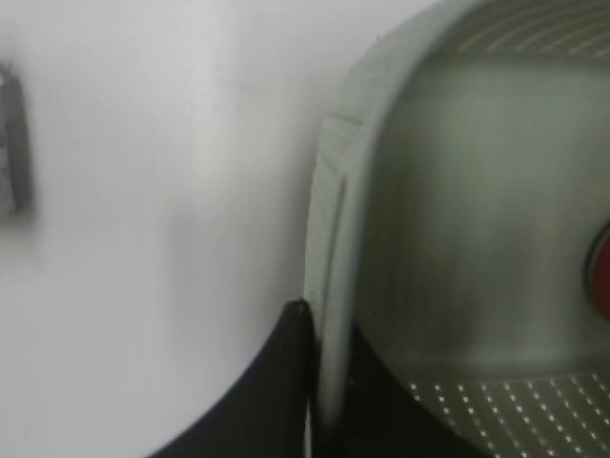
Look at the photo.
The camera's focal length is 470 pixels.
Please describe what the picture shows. The picture shows a blurry close view of a pale, perforated basket on a white surface, with a black gripper at its rim, part of a red object at the right edge and part of a grey object at the left edge.
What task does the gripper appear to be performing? The gripper appears to be grasping or moving the basket by its rim.
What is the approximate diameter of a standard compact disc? About 12 centimetres
Let me know the depth of the point at x=263, y=279. Tell me briefly. Close to 20.5 cm.
Checking: how far is the basket at x=329, y=316 from my camera right now? Tell me briefly. Close to 10.7 cm.
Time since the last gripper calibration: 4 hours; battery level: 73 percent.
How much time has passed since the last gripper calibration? 4 hours
Give the 3D distance separating the basket at x=329, y=316 and the point at x=531, y=96. Tell me briefly. approx 12.4 cm
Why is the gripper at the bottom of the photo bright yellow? The gripper at the bottom of the photo is not bright yellow; it is black.
Checking: how far is the point at x=228, y=183 from my camera right now? Answer in a sentence. The camera is 19.4 cm from the point at x=228, y=183.
